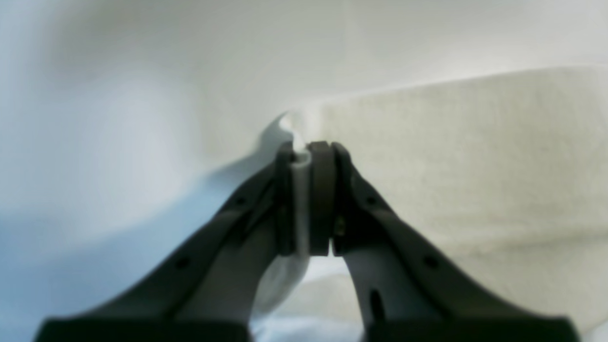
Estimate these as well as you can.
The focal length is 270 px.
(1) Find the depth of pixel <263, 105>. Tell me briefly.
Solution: It's roughly 0.115 metres from the lens.
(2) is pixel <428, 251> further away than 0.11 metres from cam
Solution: No
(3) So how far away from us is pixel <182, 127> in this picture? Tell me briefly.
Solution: Somewhere near 0.114 metres.
